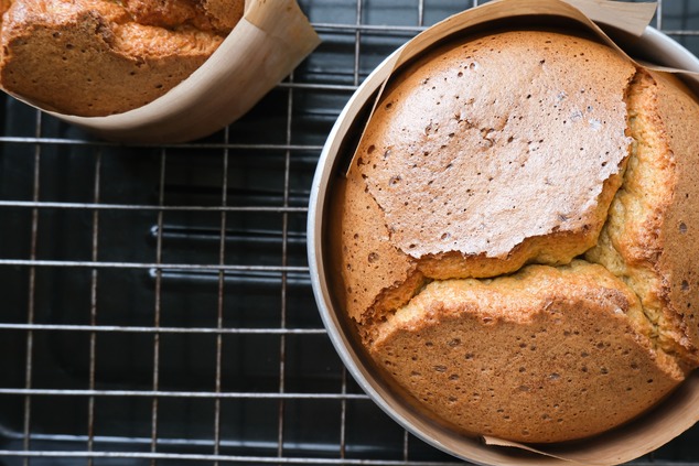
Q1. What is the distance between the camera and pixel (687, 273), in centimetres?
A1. Looks like 41.8 centimetres.

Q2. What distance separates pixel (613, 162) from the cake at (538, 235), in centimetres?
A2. Around 3.9 centimetres, point to point.

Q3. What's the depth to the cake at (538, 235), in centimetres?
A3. 40.3 centimetres from the camera.

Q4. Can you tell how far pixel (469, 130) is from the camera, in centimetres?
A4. That's 41.4 centimetres.

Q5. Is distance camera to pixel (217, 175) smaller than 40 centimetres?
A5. No.

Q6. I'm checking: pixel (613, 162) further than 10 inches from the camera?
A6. Yes.

